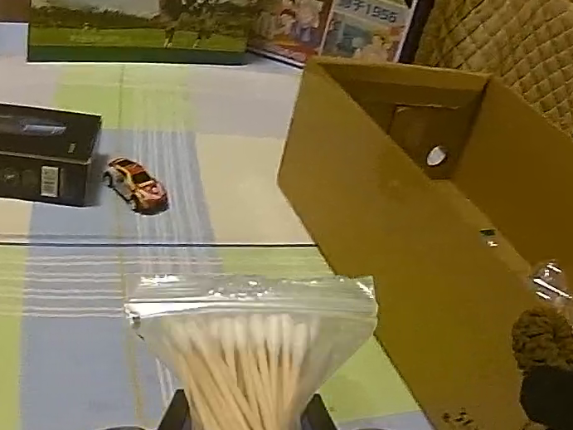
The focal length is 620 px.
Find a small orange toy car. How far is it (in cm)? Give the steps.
Pixel: (126, 177)
Edges: (109, 161), (162, 211)
Span in the image = √((162 − 109)² + (211 − 161)²) = 73 px
Real span ≈ 6.3 cm
Distance = focal length × real span ÷ span in the image = 620 × 6.3 ÷ 73 = 53.5 cm
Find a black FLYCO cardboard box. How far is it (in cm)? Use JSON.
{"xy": [7, 150], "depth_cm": 45.1}
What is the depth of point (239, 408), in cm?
13.5
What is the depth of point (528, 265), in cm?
55.5
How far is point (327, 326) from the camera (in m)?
0.157
